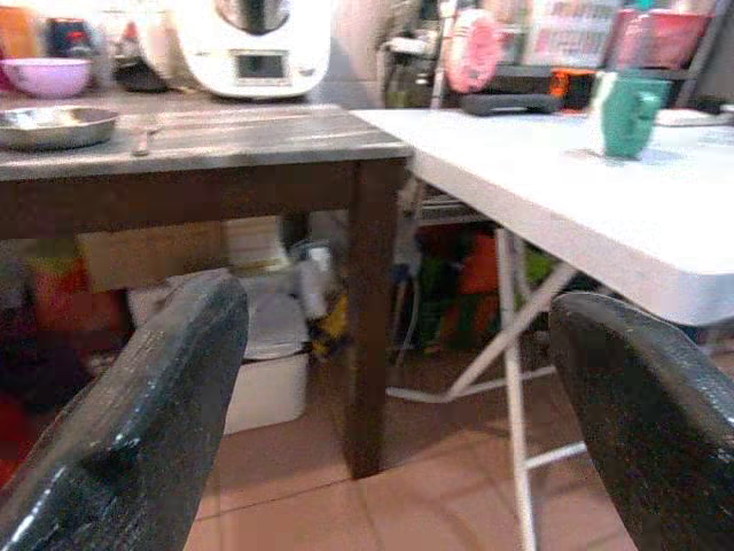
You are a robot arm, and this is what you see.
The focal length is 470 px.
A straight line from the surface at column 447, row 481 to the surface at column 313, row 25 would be 99.2 cm long.
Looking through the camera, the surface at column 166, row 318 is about 7.5 cm away.
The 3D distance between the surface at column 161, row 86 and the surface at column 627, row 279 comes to 100.5 cm.
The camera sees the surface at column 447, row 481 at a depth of 98.9 cm.
